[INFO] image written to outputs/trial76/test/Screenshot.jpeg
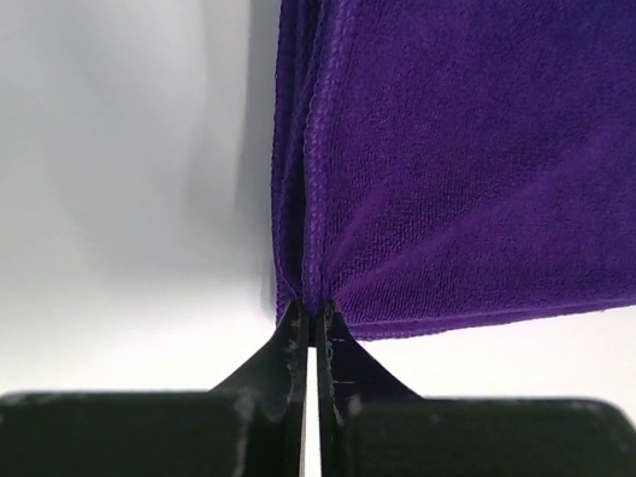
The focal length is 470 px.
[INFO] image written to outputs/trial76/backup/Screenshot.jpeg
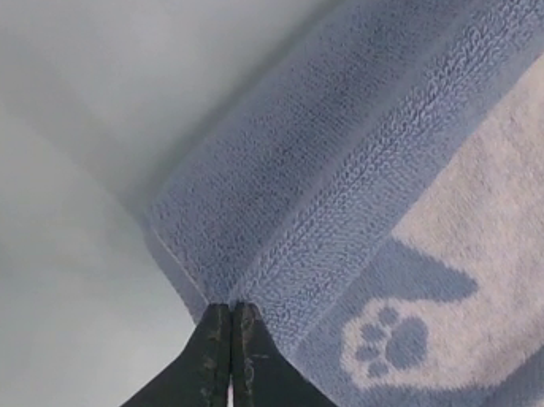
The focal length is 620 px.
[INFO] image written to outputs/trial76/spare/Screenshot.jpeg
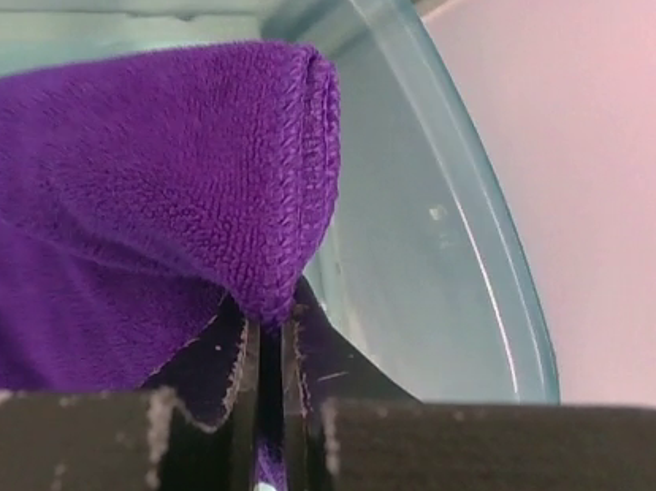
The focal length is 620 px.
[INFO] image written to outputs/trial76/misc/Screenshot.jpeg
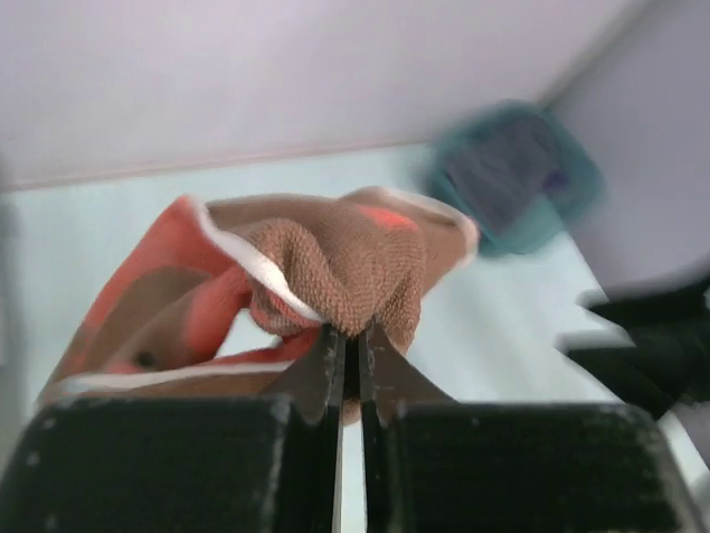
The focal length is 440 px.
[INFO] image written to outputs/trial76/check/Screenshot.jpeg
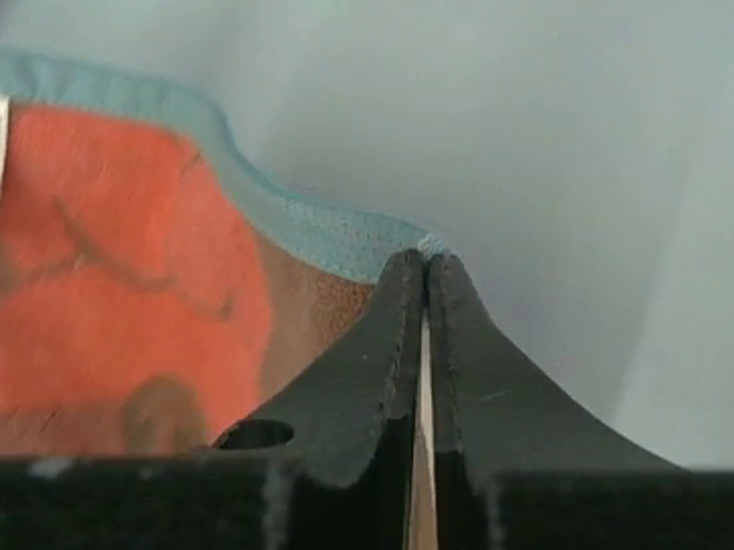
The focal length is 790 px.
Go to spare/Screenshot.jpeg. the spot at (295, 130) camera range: 126 millimeters
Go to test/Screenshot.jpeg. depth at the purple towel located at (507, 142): 166 millimeters
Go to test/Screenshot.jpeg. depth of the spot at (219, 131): 137 millimeters
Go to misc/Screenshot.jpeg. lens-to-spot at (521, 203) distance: 763 millimeters
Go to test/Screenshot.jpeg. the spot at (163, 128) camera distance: 132 millimeters
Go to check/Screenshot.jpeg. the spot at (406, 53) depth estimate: 499 millimeters
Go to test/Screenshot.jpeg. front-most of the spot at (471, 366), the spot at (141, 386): The spot at (141, 386)
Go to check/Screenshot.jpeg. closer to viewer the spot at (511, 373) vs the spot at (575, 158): The spot at (511, 373)
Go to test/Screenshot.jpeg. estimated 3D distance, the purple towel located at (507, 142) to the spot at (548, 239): 50 millimeters
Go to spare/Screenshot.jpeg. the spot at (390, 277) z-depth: 272 millimeters
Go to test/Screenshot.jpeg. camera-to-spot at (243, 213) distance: 152 millimeters
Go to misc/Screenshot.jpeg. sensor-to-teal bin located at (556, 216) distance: 785 millimeters
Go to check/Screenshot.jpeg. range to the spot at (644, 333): 374 millimeters
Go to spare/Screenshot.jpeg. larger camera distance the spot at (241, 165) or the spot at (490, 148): The spot at (490, 148)
